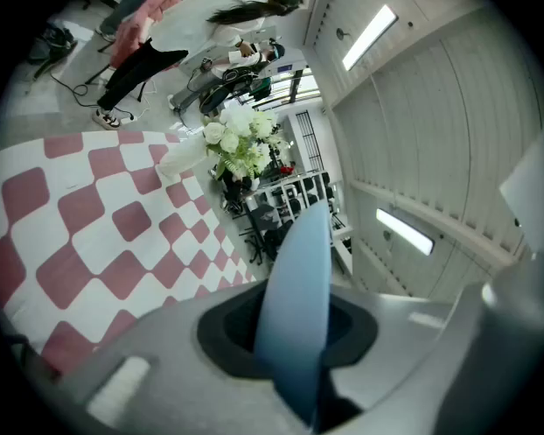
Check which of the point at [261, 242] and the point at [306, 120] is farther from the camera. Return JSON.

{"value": "point at [306, 120]"}

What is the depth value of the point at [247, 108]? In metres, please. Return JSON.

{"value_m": 0.23}

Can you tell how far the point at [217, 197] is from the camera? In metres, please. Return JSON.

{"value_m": 1.95}

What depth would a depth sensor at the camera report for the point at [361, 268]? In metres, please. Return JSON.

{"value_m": 3.58}

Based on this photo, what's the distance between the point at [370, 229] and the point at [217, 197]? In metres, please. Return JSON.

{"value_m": 3.48}

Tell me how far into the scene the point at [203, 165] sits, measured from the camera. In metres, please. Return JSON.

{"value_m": 1.78}

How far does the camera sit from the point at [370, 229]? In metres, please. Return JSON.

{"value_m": 2.83}

